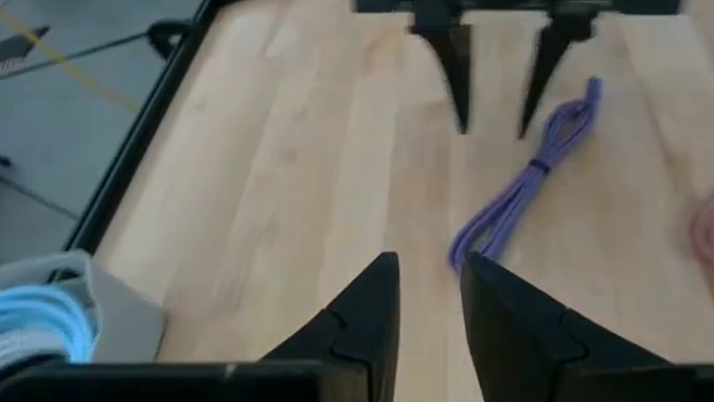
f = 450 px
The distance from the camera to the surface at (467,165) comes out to 33.0 cm.
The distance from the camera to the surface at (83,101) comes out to 287.9 cm.
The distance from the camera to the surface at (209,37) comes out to 61.9 cm.
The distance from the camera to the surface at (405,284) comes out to 29.7 cm.
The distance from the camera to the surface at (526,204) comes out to 28.7 cm.
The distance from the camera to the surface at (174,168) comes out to 47.8 cm.
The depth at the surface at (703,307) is 21.9 cm.
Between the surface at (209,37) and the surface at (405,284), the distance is 48.7 cm.
